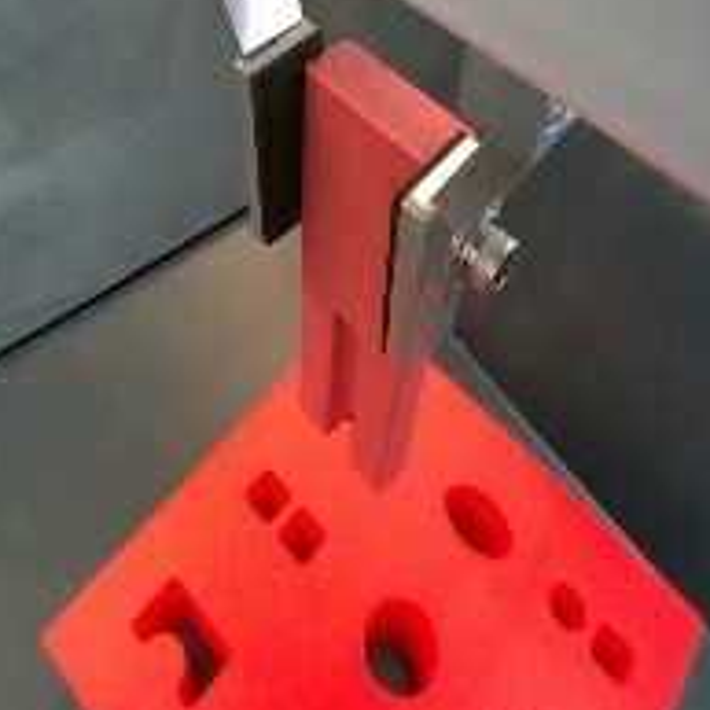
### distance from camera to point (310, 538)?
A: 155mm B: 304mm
B

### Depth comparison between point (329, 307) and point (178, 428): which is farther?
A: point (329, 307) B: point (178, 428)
B

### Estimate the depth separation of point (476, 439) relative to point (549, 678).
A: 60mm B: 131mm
A

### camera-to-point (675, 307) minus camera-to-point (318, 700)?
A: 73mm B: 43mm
A

